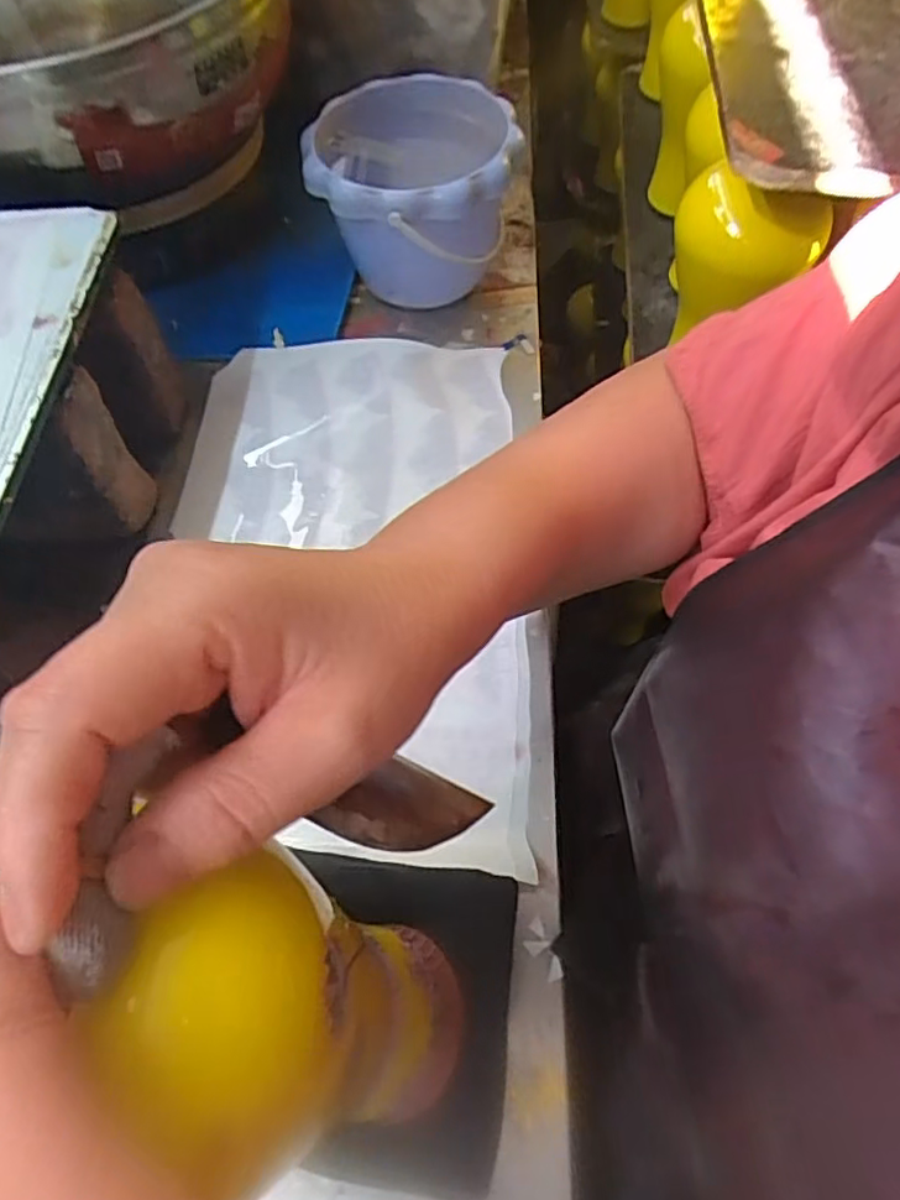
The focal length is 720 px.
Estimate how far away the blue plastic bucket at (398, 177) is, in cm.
56.8
